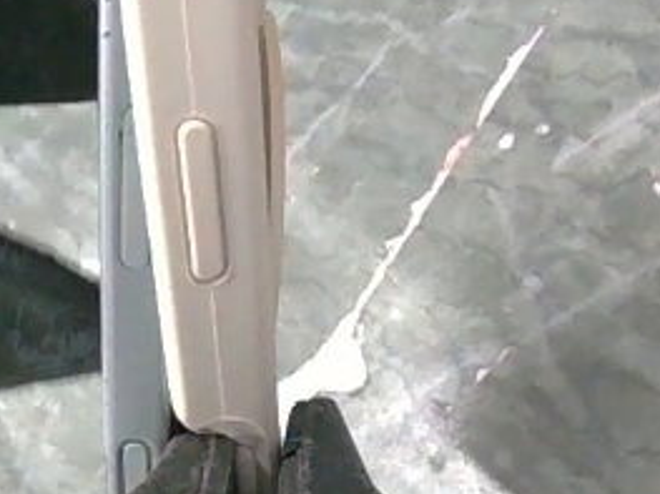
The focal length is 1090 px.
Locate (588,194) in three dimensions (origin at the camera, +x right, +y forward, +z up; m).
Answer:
(0.052, 0.222, 0.011)

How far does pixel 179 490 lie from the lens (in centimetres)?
10.4

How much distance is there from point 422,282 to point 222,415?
0.430 feet

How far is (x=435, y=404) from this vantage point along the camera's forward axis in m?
0.239

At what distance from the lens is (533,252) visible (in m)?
0.229

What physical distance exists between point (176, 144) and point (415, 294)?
0.150 m

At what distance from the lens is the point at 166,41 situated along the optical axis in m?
0.095

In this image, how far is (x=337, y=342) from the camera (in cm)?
25.7

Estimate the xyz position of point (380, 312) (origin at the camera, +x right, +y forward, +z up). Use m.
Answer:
(0.011, 0.251, -0.015)

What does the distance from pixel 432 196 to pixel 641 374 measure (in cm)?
6.2

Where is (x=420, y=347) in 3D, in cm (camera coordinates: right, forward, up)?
(2.0, 24.2, -2.2)

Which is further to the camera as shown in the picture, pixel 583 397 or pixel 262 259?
pixel 583 397

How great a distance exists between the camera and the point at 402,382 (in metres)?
0.244

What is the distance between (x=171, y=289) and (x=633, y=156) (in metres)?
0.134

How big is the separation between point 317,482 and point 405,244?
0.477 ft

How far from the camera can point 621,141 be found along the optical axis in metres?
0.219

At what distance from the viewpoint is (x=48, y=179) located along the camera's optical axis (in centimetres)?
33.1

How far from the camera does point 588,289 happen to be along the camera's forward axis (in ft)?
0.720

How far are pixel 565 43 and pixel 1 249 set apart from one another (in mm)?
133
